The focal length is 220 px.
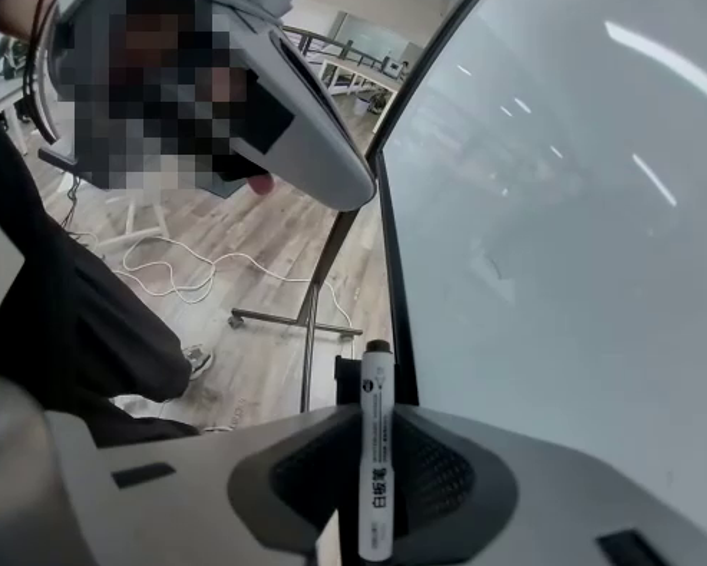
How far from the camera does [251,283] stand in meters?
0.992

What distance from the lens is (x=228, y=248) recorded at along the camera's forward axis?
103.1cm

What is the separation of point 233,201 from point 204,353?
0.876 metres

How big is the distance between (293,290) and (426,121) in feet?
3.146

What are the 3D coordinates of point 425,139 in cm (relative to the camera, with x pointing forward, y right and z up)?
(19.2, 6.9, 14.7)

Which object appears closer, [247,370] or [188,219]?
[247,370]

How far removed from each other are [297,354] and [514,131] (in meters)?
0.995

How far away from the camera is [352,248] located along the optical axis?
1397 millimetres

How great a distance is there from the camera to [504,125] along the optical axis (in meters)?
0.094

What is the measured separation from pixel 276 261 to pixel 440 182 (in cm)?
105.5

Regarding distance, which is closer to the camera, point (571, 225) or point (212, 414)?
point (571, 225)

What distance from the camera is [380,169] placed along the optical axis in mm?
309

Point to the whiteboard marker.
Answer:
(376, 456)

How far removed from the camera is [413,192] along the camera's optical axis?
19.3 cm

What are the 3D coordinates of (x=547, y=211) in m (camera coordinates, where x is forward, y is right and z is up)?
(0.068, 0.079, 0.031)

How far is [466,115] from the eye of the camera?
13.2 cm

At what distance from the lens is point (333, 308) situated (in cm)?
114.5

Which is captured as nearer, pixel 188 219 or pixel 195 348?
pixel 195 348
